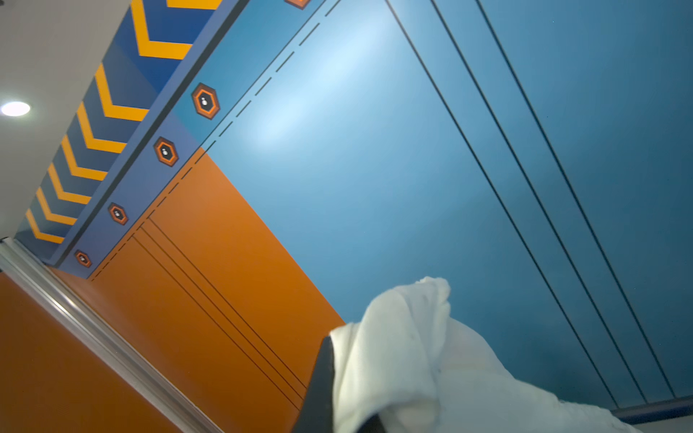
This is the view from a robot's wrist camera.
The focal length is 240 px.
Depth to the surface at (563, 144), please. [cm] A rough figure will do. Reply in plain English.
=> Relative to the camera, the surface at (563, 144) sits at a depth of 29 cm.
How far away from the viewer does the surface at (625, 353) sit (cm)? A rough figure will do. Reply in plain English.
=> From the lens, the surface at (625, 353) is about 37 cm away.
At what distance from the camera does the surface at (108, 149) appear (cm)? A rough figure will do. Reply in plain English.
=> From where the picture was taken, the surface at (108, 149) is about 43 cm away.
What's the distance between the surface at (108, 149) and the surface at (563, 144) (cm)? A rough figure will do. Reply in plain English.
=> Measured in 3D, the distance from the surface at (108, 149) to the surface at (563, 144) is 69 cm.
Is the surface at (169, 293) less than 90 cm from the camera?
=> yes
